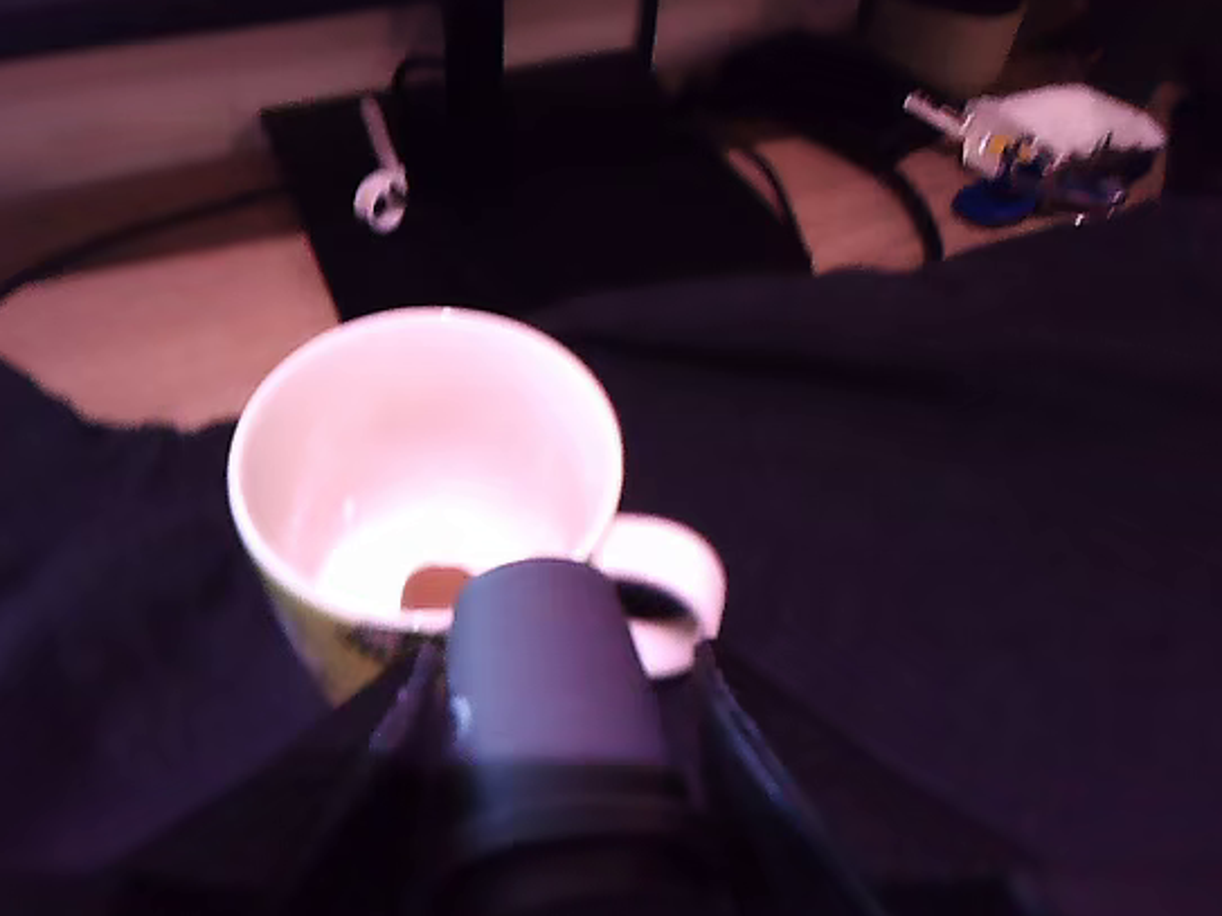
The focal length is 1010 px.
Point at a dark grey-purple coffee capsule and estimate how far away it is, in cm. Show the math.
Location: (552, 656)
Opposite edges: (446, 769), (676, 769)
Size in pixels = 676 - 446 = 230 px
True size: about 2.2 cm
Distance = focal length * true size / size in pixels = 1010 * 2.2 / 230 = 9.7 cm
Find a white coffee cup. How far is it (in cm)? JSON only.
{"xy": [403, 430], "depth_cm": 25.4}
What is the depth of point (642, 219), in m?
0.401
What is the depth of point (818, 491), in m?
0.296
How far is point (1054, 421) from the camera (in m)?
0.309
